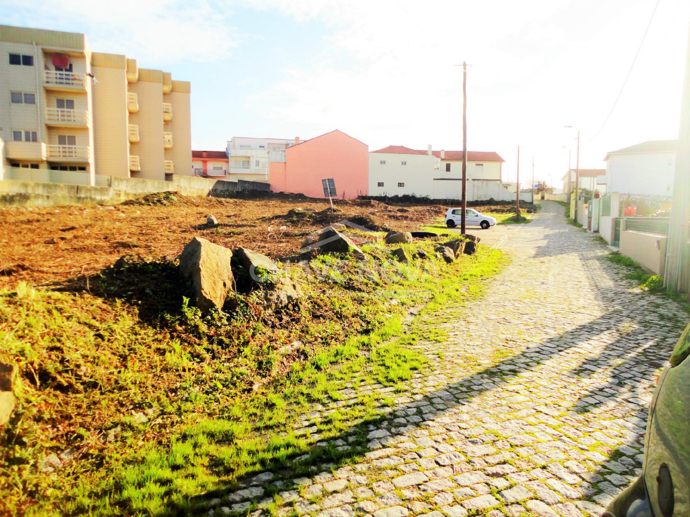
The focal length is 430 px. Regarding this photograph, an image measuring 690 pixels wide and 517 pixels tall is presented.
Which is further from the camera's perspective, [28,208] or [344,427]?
[28,208]

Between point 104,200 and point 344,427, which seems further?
point 104,200

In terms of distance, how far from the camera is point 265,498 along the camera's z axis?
310 cm

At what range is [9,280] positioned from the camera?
551 cm

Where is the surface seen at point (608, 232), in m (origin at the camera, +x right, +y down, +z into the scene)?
(13.11, -1.31, 21.34)

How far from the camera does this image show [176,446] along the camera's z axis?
3.68 m

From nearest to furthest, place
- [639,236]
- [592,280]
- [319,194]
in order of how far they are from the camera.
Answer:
[592,280], [639,236], [319,194]

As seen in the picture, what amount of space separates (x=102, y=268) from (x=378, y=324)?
4538mm

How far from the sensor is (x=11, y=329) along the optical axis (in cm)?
395

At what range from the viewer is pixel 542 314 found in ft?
29.0

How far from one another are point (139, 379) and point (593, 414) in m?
4.71

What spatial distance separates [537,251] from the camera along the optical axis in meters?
19.9

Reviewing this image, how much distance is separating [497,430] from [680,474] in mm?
2824

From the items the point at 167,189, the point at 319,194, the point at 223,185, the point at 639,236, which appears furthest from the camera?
the point at 319,194

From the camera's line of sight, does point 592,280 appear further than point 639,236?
No

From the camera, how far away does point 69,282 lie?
18.3 feet

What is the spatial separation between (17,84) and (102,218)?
26579 mm

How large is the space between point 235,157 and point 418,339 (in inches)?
2529

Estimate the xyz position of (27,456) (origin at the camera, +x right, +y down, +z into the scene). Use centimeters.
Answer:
(-235, 147, 318)

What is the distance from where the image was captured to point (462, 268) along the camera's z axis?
14.5 m

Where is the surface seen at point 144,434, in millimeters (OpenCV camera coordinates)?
(-1798, 1576, 3850)

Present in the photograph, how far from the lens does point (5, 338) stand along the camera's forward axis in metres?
3.77

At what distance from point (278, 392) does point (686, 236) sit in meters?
10.9
